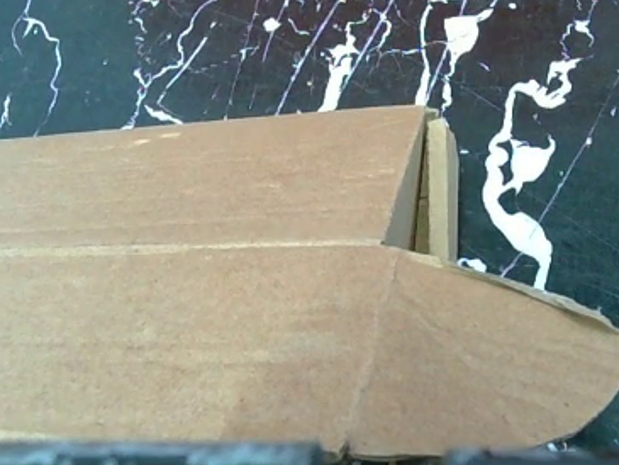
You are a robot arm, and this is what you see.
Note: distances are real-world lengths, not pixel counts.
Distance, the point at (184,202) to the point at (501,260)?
around 117mm
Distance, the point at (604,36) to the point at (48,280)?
around 209mm
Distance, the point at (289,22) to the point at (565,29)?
around 112mm
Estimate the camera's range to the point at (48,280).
around 122mm
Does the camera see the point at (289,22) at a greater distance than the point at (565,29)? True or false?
true
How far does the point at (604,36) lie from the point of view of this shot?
around 237mm
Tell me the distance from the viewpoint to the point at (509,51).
around 246mm
